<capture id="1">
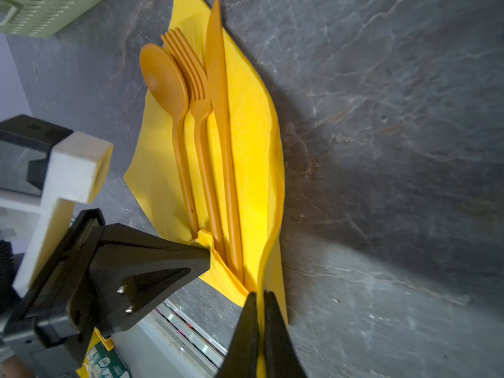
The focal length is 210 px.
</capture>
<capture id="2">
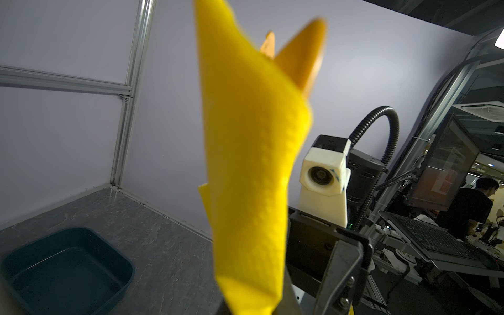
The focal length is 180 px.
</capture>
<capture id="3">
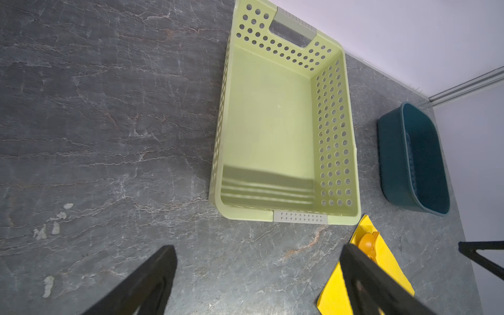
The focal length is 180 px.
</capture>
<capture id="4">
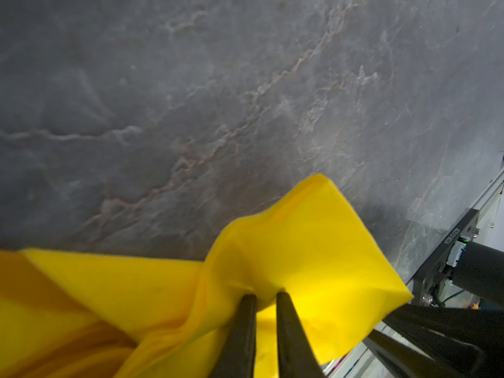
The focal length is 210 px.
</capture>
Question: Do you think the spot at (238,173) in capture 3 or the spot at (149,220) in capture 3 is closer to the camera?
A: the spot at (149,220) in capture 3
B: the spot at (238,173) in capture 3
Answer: A

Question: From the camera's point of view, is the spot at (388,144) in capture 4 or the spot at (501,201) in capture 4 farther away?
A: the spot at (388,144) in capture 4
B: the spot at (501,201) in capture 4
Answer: B

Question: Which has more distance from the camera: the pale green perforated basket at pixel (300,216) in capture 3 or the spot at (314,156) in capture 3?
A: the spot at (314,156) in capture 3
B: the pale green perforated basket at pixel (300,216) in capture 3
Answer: A

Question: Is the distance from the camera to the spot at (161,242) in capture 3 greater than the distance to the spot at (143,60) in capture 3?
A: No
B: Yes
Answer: A

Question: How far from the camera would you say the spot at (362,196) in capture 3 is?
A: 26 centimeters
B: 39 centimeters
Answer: B

